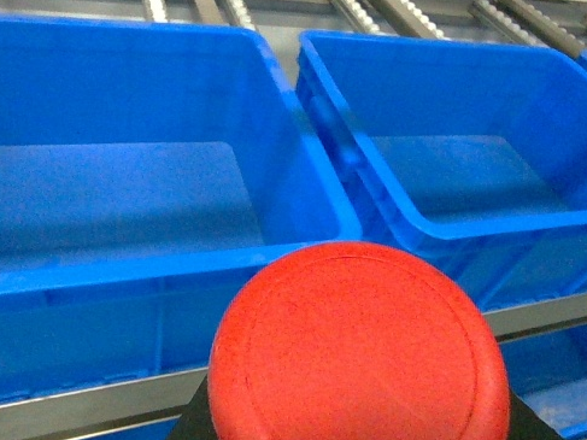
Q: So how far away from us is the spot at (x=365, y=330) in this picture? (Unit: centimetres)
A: About 6.5 cm
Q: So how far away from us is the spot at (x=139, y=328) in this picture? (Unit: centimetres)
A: About 34.1 cm
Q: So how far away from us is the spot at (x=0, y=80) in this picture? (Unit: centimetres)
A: About 49.1 cm
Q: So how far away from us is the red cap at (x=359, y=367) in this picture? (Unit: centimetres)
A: About 6.2 cm
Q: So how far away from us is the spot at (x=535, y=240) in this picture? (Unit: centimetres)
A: About 42.6 cm
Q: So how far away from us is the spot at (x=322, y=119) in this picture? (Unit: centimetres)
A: About 49.0 cm
